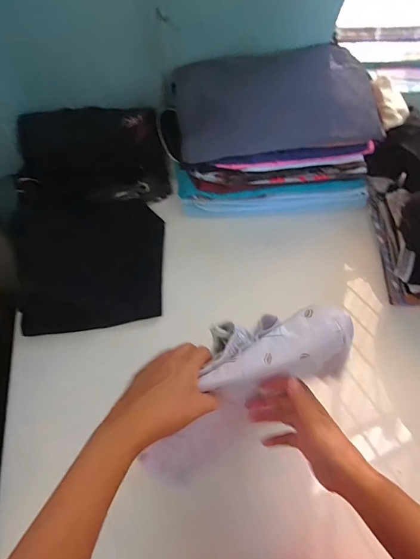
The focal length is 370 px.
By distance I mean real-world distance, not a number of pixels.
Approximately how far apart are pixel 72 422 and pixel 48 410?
1.55 inches

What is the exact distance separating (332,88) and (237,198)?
22.1cm

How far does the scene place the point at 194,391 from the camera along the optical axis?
0.342 metres

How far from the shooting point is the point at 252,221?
0.665 m

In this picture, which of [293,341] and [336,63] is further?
[336,63]

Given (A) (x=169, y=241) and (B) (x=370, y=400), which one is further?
(A) (x=169, y=241)

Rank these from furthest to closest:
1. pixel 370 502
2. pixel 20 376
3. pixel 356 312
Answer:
pixel 356 312
pixel 20 376
pixel 370 502

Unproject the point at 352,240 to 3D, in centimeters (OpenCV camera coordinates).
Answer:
(25.1, -6.9, 65.5)

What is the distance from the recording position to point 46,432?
1.759 feet

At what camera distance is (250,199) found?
24.82 inches

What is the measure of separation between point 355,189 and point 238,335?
0.388 metres

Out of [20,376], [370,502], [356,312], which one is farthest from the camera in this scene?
[356,312]

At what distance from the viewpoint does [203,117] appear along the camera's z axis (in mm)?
568

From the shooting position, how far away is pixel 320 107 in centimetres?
57.8

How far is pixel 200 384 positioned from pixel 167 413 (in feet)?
0.169

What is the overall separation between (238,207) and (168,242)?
13.5 cm

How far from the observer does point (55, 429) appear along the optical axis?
542mm

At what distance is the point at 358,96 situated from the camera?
0.567 m

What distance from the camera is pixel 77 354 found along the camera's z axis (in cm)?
57.9

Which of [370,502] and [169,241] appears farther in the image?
[169,241]

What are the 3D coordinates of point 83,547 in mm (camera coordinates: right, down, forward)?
(-97, 205, 283)

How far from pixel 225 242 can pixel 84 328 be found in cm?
28.0

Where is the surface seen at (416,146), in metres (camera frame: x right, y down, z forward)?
(0.324, -0.209, 0.581)
